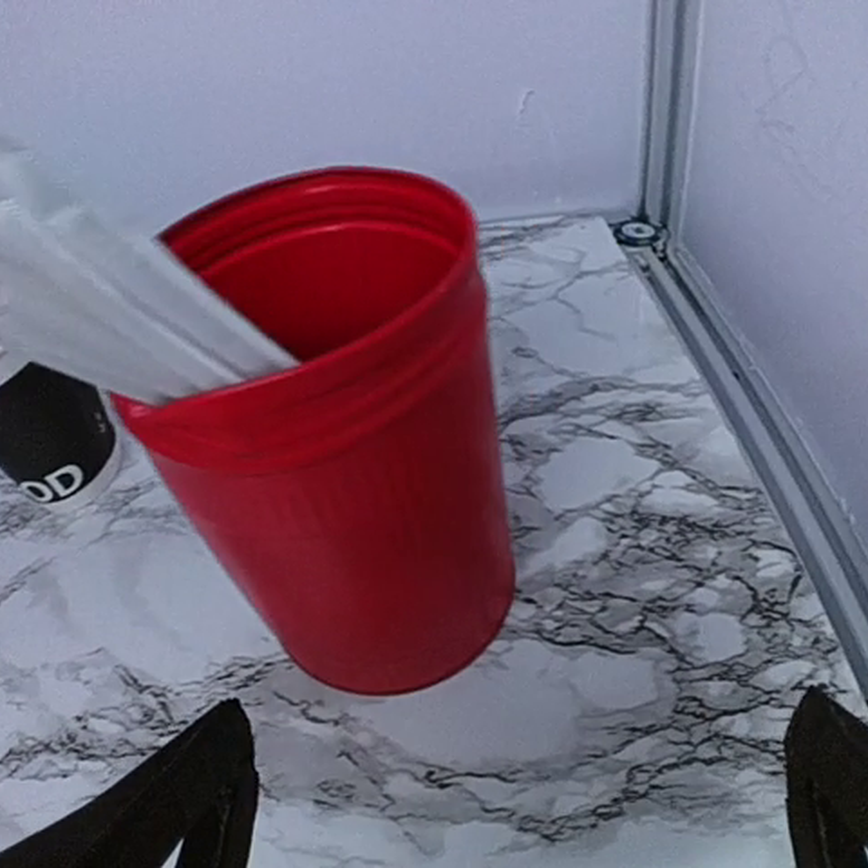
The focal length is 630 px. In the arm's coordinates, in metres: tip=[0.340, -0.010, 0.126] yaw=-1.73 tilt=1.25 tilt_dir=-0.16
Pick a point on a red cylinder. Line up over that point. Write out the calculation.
Red cylinder: pixel (339, 478)
Where the gripper would land: (530, 841)
Error right in the image ≈ -0.038 m
Error up in the image ≈ 0.056 m
Image right, in the arm's axes = (cos(yaw), sin(yaw)) = (cos(-1.73), sin(-1.73)) = (-0.159, -0.987)
Image up, in the arm's axes = (-sin(yaw), cos(yaw)) = (0.987, -0.159)
Move = error right * image right + error up * image up = -0.038 * (-0.159, -0.987) + 0.056 * (0.987, -0.159) = (0.061, 0.029) m
New position = tip + move = (0.340, -0.010) + (0.061, 0.029) = (0.401, 0.019) m
Distance to move = sqrt(0.061^2 + 0.029^2) = 0.068 m
Lined up already (within 0.02 m)? 0.068 >= 0.02, so no
